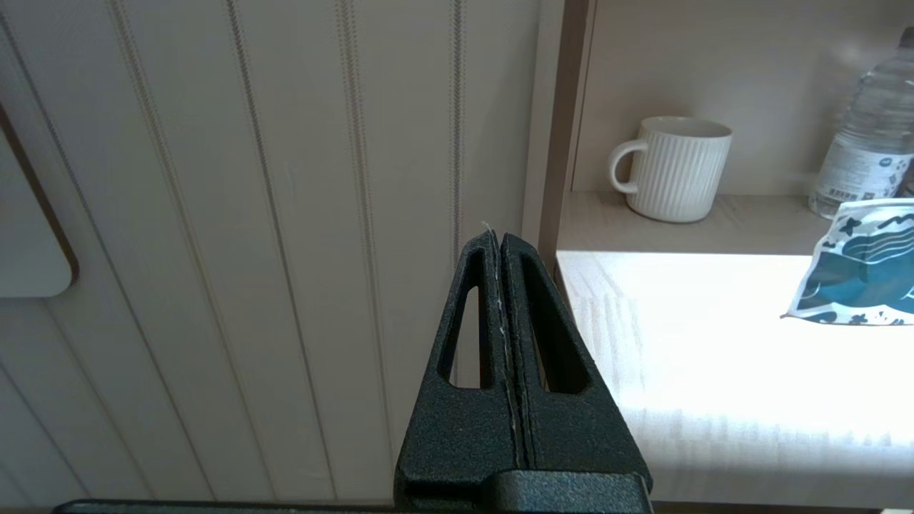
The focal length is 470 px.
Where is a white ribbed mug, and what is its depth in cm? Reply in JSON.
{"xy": [680, 145], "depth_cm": 42.9}
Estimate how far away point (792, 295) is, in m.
0.37
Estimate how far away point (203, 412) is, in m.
0.70
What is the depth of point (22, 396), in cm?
68.7
